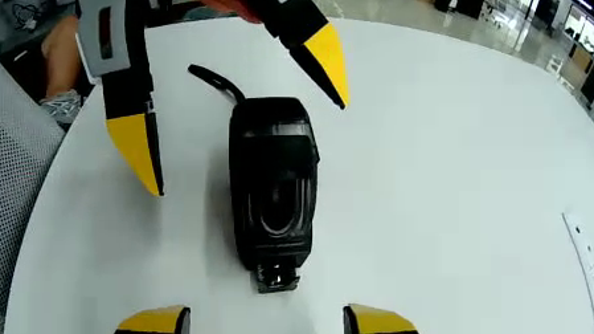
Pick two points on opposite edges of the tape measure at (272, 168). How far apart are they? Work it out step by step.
Actual size: about 4.4 cm
Edge pixels: (230, 180), (317, 157)
Size in the image = sqrt((317 - 230)^2 + (180 - 157)^2) = 90 px
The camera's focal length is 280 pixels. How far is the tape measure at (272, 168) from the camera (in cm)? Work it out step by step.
Depth = focal length * actual size / size in the image = 280 * 4.4 / 90 = 13.7 cm
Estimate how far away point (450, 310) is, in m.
0.145
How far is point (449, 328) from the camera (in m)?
0.137
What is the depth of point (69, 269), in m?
0.167
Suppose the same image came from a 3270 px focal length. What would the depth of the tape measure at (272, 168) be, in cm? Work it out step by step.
Depth = focal length * actual size / size in the image = 3270 * 4.4 / 90 = 159.9 cm
